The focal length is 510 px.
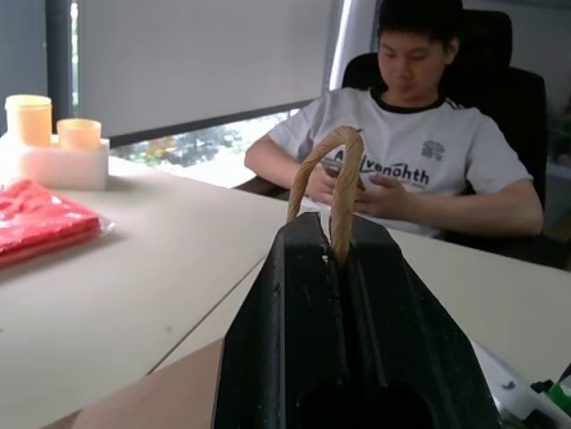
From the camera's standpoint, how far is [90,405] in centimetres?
33.5

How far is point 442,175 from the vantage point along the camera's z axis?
1.047m

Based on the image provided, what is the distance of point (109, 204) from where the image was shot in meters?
0.673

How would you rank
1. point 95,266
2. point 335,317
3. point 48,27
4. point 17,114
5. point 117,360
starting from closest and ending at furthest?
point 335,317
point 117,360
point 95,266
point 17,114
point 48,27

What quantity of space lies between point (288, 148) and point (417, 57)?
349 millimetres

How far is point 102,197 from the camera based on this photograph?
69.7 centimetres

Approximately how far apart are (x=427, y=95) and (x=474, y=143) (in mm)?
142

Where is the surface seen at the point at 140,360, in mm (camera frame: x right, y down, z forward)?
(-113, 114, 394)

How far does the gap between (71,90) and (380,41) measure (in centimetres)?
64.3

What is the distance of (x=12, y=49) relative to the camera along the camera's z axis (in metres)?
1.015

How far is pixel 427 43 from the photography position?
994mm

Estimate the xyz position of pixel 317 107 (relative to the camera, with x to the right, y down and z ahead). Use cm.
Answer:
(7.4, -25.1, 117.8)

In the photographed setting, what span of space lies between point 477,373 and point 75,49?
109.2 cm

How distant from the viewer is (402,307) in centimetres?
6.7

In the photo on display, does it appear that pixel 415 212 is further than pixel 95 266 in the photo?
Yes

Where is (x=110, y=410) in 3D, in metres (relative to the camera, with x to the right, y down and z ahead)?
(-0.113, 0.127, 0.328)

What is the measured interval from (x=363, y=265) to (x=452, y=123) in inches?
42.07

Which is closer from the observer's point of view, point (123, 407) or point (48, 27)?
point (123, 407)

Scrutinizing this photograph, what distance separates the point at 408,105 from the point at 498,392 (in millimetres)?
917

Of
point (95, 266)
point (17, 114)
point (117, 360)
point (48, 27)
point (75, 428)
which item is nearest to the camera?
point (75, 428)

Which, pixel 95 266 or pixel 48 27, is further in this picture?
pixel 48 27

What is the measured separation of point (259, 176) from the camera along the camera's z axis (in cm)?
120.2

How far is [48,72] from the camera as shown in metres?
1.005
